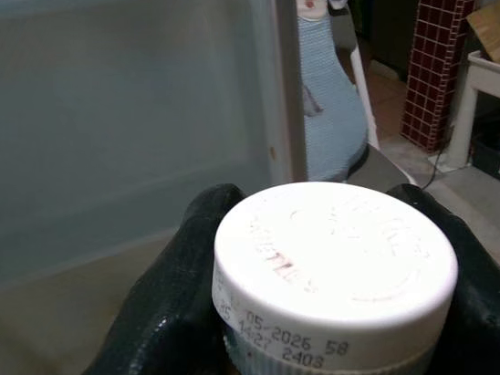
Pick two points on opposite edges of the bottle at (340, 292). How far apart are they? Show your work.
Actual span: about 3.8 cm
Edge pixels: (212, 292), (453, 292)
Span in the image = 453 - 212 = 241 px
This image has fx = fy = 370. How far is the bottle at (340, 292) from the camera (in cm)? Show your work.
Distance from the camera = focal length * actual span / span in the image = 370 * 3.8 / 241 = 5.8 cm
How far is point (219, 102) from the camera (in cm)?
33.9
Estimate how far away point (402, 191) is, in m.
0.084
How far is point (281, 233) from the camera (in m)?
0.063
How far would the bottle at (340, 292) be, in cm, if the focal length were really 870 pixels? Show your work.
Distance from the camera = focal length * actual span / span in the image = 870 * 3.8 / 241 = 13.7 cm
